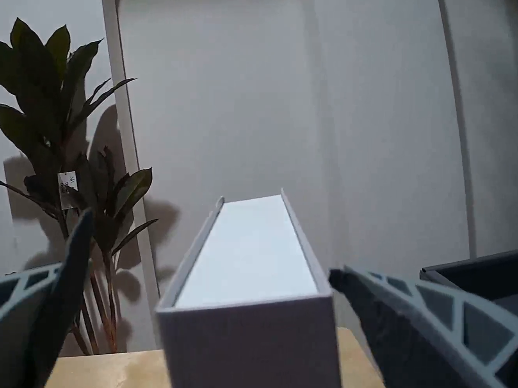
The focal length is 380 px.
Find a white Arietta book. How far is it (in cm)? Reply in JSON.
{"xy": [247, 323], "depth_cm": 8.1}
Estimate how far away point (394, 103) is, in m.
1.393
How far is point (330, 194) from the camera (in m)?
1.586
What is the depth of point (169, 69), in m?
1.613
